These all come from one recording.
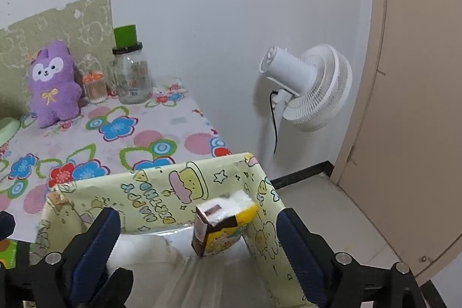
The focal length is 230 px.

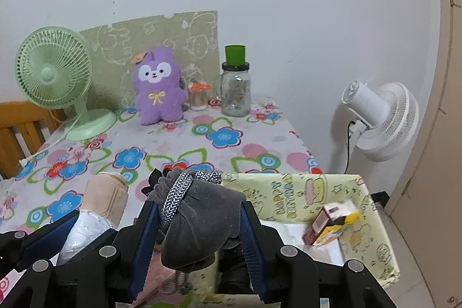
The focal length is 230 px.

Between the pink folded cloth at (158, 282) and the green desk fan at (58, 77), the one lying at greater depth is the green desk fan.
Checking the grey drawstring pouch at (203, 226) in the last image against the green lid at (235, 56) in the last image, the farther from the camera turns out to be the green lid.
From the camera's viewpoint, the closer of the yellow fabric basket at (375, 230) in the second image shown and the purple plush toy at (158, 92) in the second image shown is the yellow fabric basket.
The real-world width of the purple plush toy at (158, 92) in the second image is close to 12.0 centimeters.
